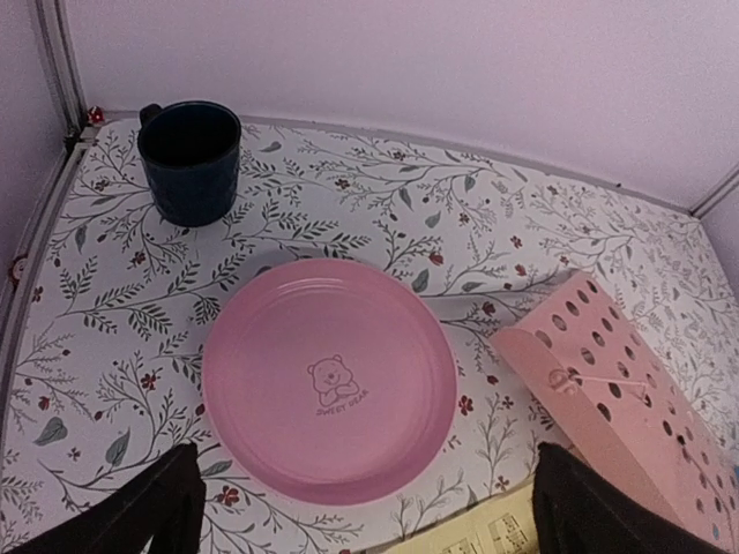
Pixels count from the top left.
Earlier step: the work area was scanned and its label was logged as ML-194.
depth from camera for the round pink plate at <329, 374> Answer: The depth is 30.4 centimeters.
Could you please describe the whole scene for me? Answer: A round pink plate with a bear drawing sits on a surface covered in a leafy floral pattern, with a dark mug behind it to the left. On the right is a pink item with dark dots, and part of a yellowish object shows at the bottom edge. Pale walls surround the surface, and dark gripper fingers reach in from below.
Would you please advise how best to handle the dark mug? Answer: Keep it upright and grip gently.
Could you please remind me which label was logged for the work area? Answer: The label logged for the work area was ML-194.
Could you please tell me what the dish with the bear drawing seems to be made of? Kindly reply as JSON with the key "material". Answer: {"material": "plastic"}
